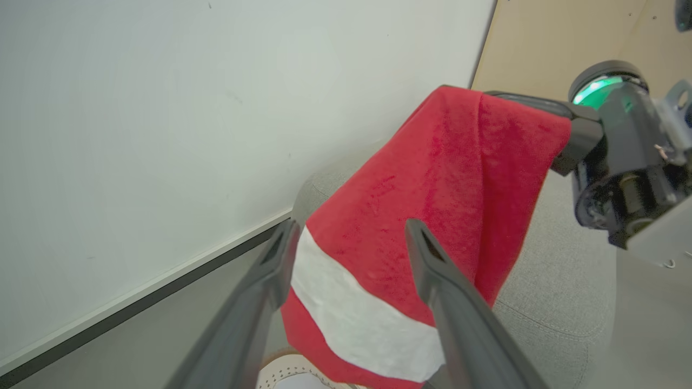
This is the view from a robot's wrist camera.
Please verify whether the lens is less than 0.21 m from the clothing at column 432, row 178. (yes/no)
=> Yes.
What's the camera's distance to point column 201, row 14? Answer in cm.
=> 46.6 cm.
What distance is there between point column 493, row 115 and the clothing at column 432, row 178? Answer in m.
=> 0.048 m.
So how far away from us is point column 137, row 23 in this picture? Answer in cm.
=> 40.4 cm.
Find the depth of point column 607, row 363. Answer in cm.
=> 61.5 cm.
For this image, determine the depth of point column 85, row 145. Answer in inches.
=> 16.6 in.
